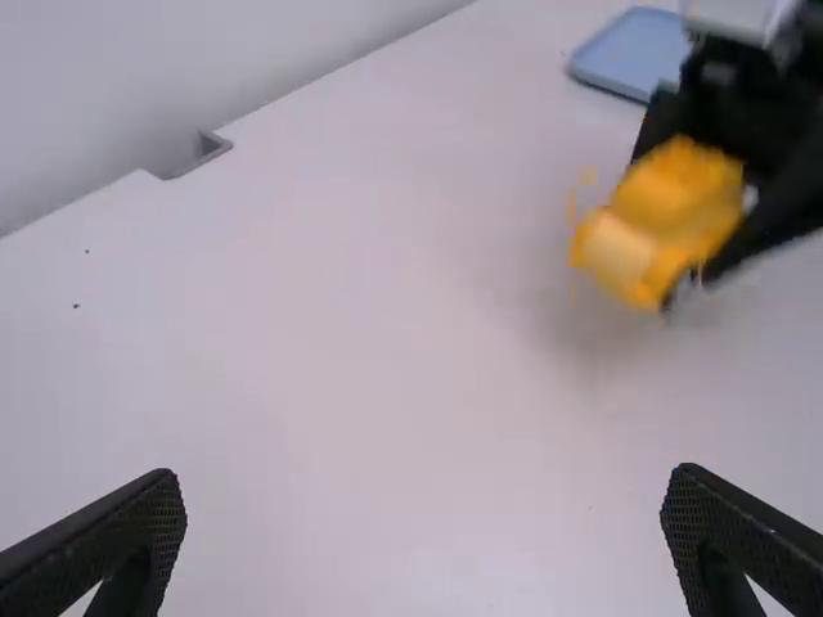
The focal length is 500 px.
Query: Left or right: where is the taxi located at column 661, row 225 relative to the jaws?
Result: Right.
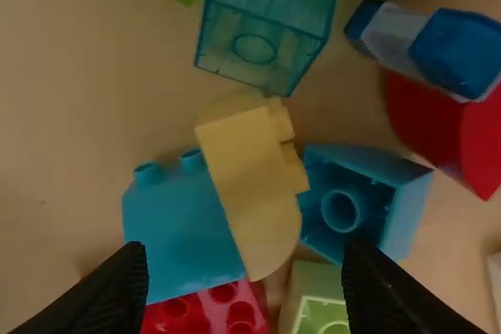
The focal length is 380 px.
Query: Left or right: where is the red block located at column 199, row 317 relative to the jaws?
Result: Left.
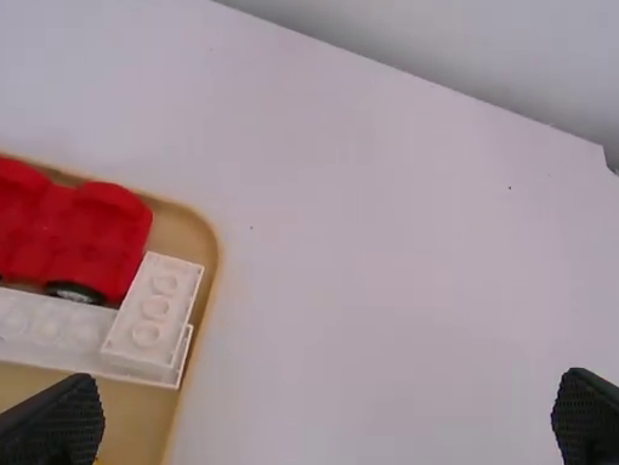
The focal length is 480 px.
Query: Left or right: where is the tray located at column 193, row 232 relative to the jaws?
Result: Left.
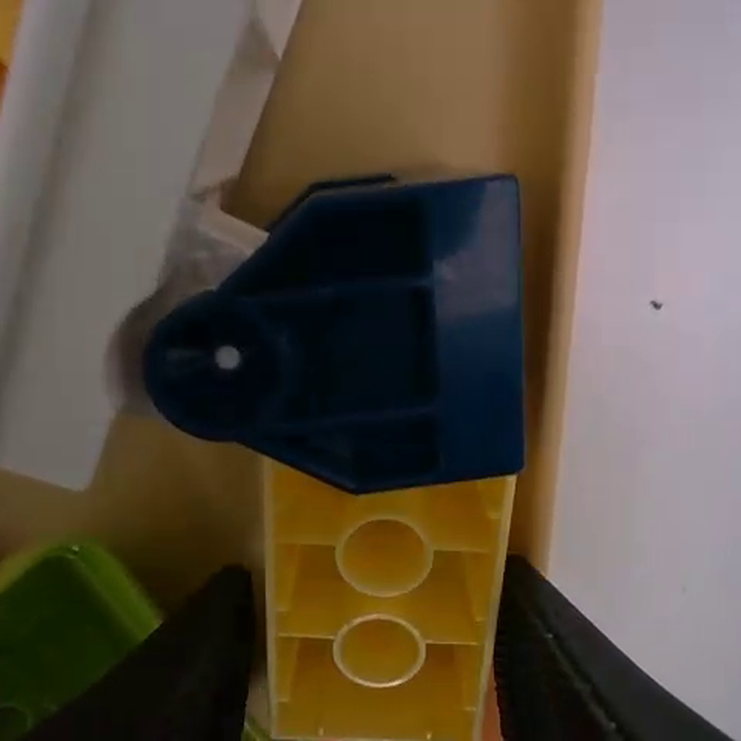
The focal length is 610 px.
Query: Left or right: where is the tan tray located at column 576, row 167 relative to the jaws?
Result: Right.
